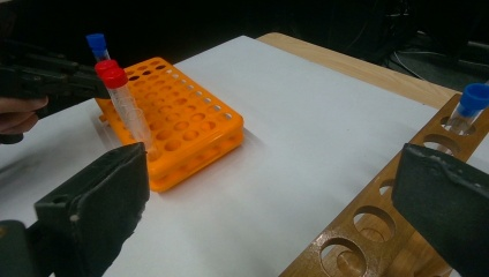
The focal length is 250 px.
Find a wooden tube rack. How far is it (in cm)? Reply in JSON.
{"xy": [369, 245], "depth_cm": 13.7}
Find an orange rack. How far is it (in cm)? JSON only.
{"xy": [194, 124], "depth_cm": 28.7}
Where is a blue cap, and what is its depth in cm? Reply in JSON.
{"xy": [474, 99], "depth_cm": 16.3}
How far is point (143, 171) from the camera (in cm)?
8.2
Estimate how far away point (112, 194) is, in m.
0.066
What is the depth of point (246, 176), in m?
0.287
